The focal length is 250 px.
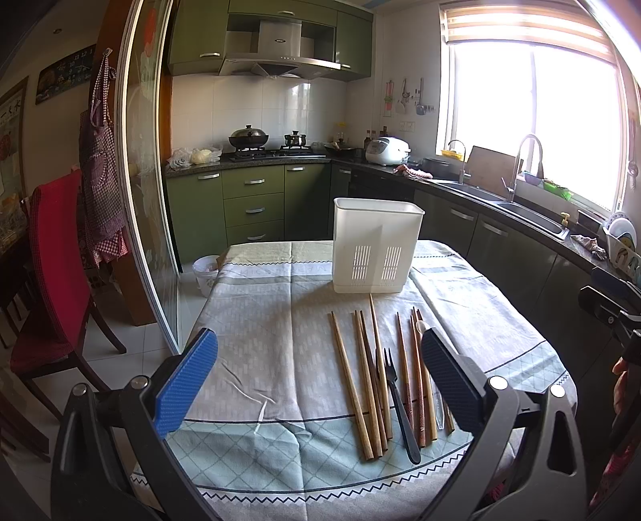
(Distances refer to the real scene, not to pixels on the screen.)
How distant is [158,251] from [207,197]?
61.9 cm

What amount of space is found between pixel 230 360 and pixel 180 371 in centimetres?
24.7

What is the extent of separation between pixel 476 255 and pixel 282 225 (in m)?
1.453

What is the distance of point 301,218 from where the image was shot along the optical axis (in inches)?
79.01

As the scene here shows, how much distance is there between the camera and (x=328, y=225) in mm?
2164

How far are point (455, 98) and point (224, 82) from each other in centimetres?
190.5

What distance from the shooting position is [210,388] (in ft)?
0.830

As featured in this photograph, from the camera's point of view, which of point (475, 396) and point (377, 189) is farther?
point (377, 189)

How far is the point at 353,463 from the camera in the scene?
7.22 inches

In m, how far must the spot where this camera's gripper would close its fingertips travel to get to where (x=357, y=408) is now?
0.177

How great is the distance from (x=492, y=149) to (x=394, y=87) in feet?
3.452

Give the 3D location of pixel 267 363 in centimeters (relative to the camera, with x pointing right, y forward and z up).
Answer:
(-6.7, 29.7, -13.0)

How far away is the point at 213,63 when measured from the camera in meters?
1.276

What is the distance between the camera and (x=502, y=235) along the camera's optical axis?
0.807 m

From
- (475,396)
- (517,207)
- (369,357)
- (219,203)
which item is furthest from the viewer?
(219,203)

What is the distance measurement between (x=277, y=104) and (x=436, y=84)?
140.7 cm

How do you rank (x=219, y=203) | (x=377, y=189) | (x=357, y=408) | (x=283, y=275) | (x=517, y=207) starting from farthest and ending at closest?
1. (x=219, y=203)
2. (x=377, y=189)
3. (x=517, y=207)
4. (x=283, y=275)
5. (x=357, y=408)

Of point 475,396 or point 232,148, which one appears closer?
point 475,396

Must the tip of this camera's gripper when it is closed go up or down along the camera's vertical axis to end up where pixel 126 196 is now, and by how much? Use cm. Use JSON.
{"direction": "up", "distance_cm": 25.3}

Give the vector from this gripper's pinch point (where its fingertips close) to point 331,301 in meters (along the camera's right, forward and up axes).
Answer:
(0.021, 0.287, -0.031)

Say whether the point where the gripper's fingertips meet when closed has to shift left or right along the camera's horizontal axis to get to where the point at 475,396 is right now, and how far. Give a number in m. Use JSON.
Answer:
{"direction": "right", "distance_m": 0.052}

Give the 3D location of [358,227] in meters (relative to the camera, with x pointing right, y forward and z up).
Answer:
(0.061, 0.373, 0.055)

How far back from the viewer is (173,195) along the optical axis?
56.58 inches

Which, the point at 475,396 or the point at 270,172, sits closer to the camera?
the point at 475,396

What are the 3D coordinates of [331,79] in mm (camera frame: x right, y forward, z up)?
(130, 2015, 1872)

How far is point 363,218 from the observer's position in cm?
36.5

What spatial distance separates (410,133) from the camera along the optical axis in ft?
5.652
